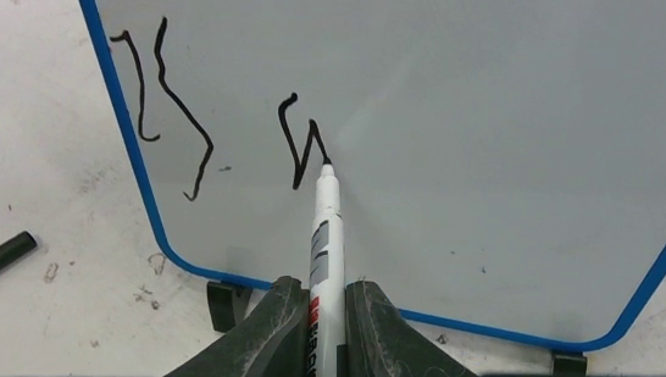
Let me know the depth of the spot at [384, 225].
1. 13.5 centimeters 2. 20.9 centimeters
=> 2. 20.9 centimeters
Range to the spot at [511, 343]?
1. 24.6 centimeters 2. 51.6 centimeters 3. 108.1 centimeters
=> 1. 24.6 centimeters
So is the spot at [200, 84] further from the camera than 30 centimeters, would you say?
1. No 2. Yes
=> 1. No
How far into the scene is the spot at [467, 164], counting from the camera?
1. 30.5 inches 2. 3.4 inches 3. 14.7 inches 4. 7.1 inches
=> 4. 7.1 inches
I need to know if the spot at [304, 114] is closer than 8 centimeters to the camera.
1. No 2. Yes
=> 1. No
